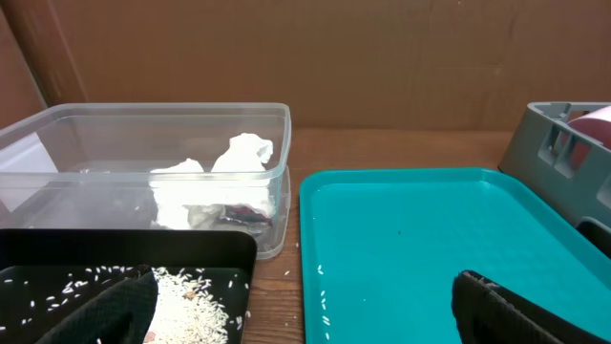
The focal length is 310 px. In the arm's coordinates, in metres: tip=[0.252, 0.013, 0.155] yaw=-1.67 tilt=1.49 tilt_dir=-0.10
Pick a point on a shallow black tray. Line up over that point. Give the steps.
Shallow black tray: at (43, 253)
Spot straight below the gripper: below the image
Gap right in the image: about -0.249 m
Gap up in the image: about 0.148 m
Image right, in the arm's axes = (cos(yaw), sin(yaw)) = (cos(-1.67), sin(-1.67)) = (-0.099, -0.995)
Image up, in the arm's axes = (-sin(yaw), cos(yaw)) = (0.995, -0.099)
Move = gap right * image right + gap up * image up = -0.249 * (-0.099, -0.995) + 0.148 * (0.995, -0.099) = (0.172, 0.233) m
Goal = tip + move = (0.252, 0.013) + (0.172, 0.233) = (0.424, 0.246) m
Distance to move = sqrt(0.172^2 + 0.233^2) = 0.290 m
Lined up to begin with (within 0.02 m)? 0.290 >= 0.02, so no
